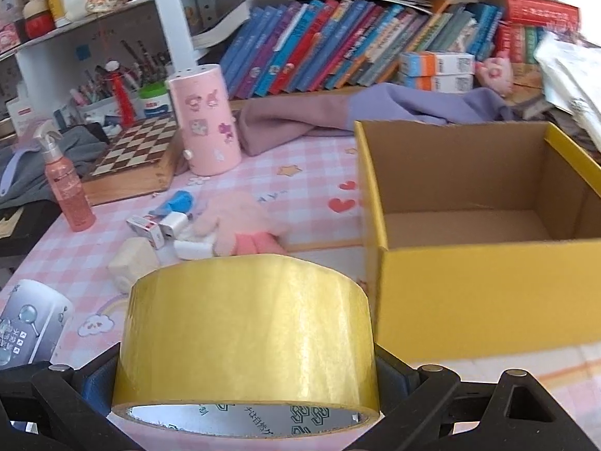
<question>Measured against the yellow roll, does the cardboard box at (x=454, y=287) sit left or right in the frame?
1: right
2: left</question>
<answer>1</answer>
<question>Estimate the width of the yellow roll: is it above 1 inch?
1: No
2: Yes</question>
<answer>2</answer>
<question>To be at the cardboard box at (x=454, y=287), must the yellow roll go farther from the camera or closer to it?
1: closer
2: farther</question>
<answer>2</answer>
